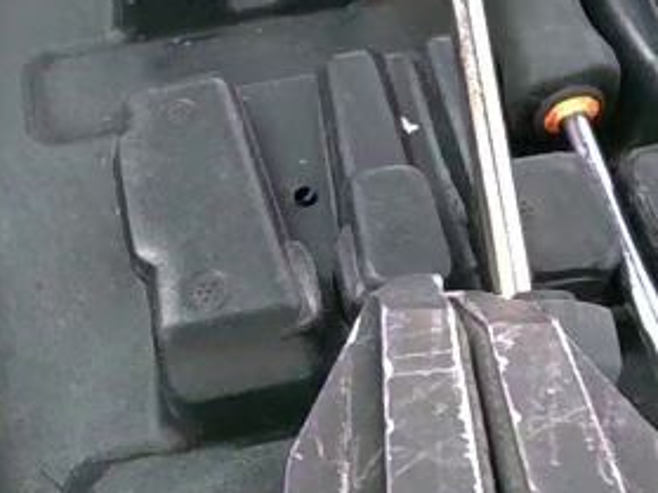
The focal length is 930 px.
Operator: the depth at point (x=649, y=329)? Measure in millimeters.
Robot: 126 mm.
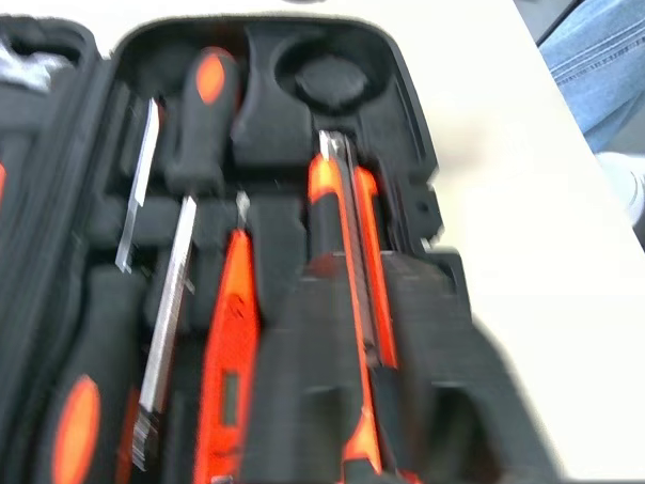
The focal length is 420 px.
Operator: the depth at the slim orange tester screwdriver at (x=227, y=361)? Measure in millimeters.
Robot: 137 mm.
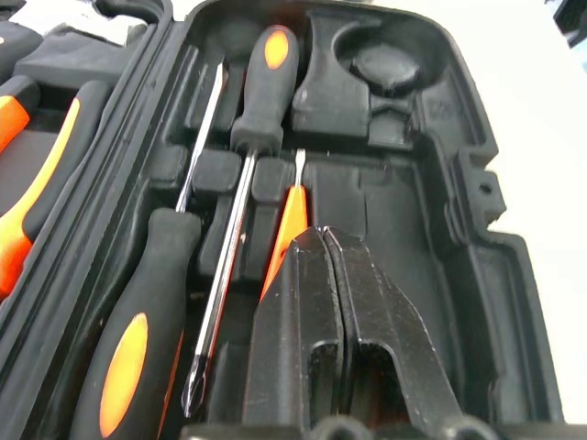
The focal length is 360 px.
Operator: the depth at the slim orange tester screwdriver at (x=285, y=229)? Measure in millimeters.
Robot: 128 mm.
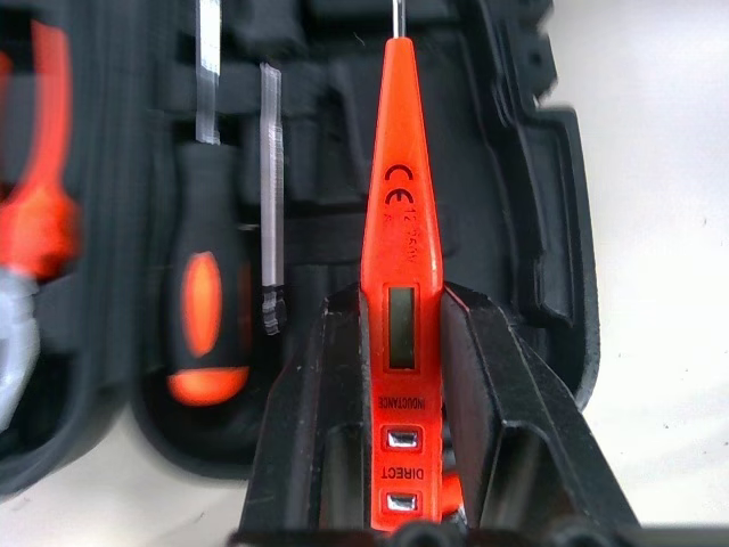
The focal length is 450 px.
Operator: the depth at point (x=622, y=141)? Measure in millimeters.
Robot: 168 mm.
